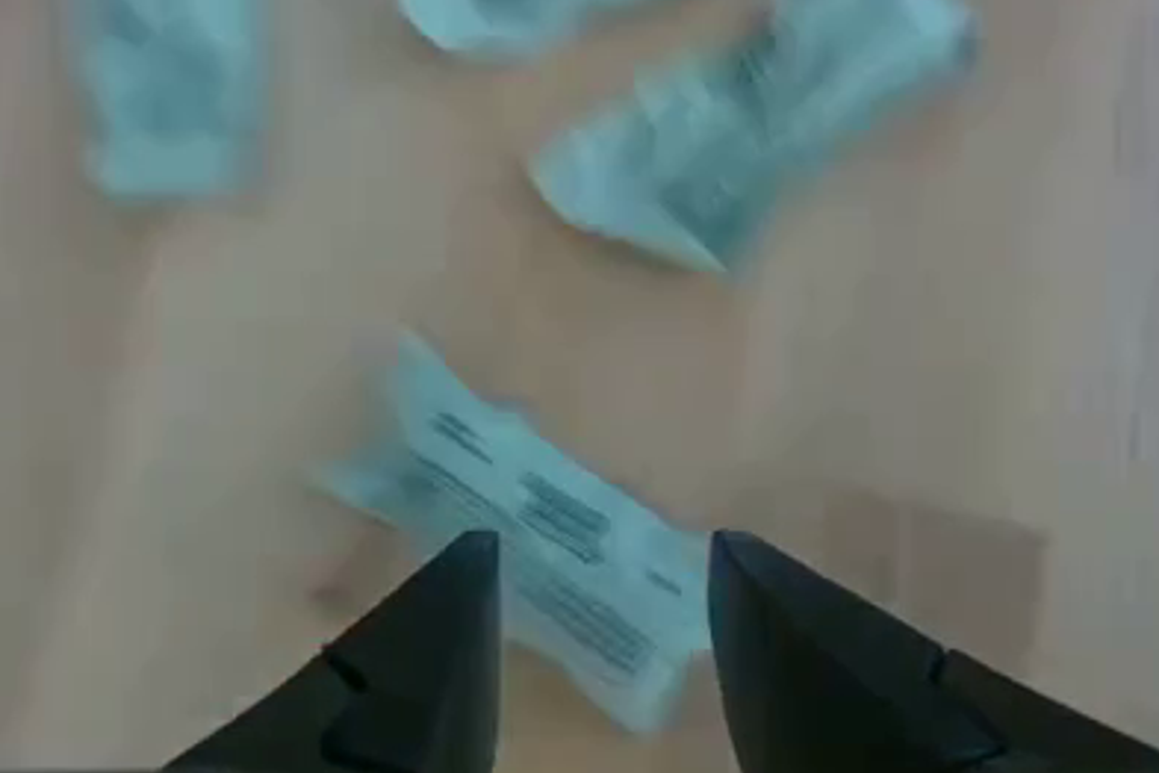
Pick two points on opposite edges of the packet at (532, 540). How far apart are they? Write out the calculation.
Real size ≈ 5.2 cm
Opposite edges: (386, 438), (695, 654)
Size in pixels = √((695 - 386)² + (654 - 438)²) = 377 px
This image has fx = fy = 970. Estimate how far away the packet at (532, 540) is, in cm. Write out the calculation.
Depth = focal length × real size / size in pixels = 970 × 5.2 / 377 = 13.4 cm
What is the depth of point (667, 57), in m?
0.141
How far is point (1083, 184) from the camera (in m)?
0.131
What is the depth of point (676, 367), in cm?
13.5
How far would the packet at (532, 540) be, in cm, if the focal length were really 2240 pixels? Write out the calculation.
Depth = focal length × real size / size in pixels = 2240 × 5.2 / 377 = 30.9 cm
